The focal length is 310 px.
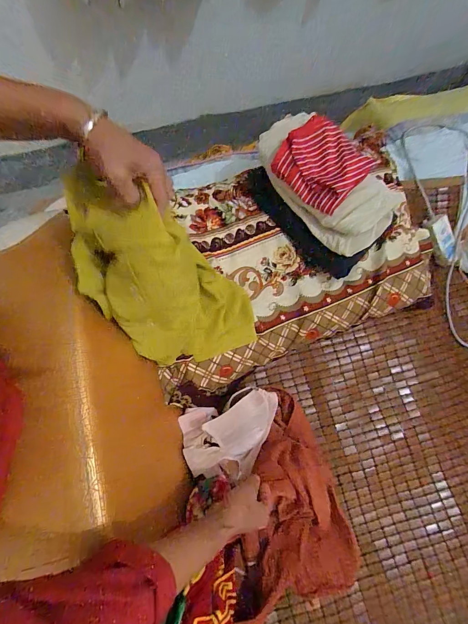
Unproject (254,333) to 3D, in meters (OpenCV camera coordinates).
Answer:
(0.040, 0.042, 0.598)

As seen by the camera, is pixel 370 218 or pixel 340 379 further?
pixel 340 379

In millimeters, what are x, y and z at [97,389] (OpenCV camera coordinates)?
(-208, 119, 466)

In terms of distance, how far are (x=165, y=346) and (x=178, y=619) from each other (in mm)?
367

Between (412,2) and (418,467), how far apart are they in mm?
1278

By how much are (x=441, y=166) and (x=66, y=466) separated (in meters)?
1.00

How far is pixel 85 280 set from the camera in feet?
1.43

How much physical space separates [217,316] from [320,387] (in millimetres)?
310

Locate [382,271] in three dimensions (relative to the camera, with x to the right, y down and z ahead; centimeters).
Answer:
(30.7, -8.3, 63.2)

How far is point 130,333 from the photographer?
1.652 feet

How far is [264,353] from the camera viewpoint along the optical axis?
24.54 inches

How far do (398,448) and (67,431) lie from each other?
0.66 meters

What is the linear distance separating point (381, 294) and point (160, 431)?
0.51 meters

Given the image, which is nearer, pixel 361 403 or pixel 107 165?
pixel 107 165

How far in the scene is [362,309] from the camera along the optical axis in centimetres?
63.8

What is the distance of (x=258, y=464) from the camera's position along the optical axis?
0.58 metres

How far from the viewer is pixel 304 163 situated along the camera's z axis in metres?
0.53

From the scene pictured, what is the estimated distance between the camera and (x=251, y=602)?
1.659 ft

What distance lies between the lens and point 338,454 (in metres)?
0.66

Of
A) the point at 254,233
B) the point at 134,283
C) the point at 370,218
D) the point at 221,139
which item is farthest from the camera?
the point at 221,139

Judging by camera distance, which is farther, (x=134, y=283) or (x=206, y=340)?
(x=206, y=340)

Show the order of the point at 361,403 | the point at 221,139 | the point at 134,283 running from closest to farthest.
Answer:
the point at 134,283 < the point at 361,403 < the point at 221,139

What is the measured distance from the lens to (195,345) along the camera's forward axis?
567 mm
